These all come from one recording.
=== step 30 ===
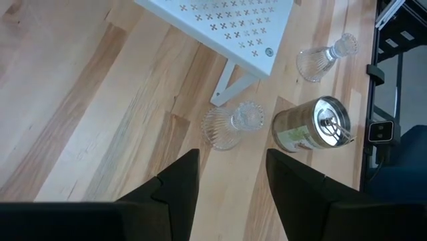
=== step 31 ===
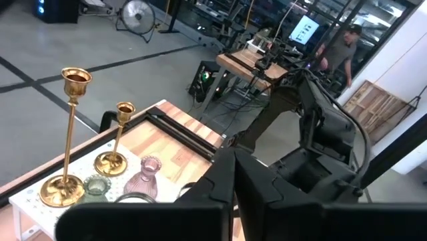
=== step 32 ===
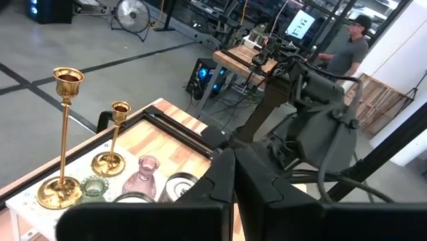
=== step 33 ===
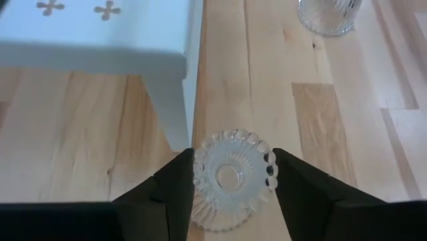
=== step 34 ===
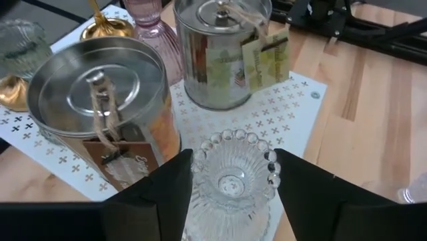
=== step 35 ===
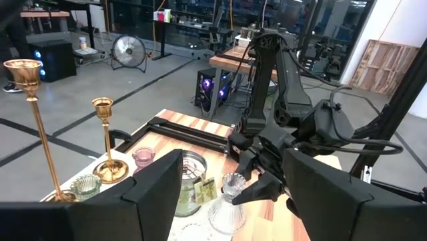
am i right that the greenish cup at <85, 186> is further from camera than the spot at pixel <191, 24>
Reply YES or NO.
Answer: NO
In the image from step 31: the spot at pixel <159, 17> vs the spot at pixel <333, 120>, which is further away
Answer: the spot at pixel <159, 17>
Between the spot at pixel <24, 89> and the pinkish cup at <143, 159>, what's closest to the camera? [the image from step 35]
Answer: the spot at pixel <24, 89>
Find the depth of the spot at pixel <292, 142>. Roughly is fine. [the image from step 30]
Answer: 13in
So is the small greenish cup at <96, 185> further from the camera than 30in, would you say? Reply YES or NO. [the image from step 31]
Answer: NO
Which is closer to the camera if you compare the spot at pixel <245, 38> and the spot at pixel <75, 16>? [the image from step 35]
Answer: the spot at pixel <245, 38>
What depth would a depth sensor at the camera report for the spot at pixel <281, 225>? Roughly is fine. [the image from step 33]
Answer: 7in
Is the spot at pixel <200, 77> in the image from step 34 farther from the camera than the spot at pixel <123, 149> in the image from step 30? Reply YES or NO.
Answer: NO
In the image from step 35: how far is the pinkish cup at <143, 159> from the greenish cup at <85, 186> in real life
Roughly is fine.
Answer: 4in
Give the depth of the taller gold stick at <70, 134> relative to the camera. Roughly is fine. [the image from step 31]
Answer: 13in
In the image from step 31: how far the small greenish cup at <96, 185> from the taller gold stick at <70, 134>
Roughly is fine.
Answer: 3in
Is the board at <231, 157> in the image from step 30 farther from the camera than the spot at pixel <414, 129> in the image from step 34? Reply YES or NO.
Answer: NO
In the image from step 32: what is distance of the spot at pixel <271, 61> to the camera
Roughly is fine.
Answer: 90in
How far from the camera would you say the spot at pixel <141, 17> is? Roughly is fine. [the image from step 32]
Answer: 151in
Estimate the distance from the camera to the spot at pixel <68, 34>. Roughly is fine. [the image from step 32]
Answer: 123in
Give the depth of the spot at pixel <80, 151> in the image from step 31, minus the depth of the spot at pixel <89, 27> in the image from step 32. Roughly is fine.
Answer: -118in
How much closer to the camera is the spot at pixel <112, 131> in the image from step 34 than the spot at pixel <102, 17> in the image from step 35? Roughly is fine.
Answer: 188in
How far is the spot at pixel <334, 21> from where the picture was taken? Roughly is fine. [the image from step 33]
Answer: 10in
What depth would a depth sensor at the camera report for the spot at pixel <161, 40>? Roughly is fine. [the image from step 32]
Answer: 180in
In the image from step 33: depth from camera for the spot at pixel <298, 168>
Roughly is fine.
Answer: 3in
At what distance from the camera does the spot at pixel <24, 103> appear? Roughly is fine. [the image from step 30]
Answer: 10in
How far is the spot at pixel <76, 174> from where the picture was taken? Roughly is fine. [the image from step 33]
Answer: 7in
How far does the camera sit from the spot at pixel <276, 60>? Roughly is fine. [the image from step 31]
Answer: 85in
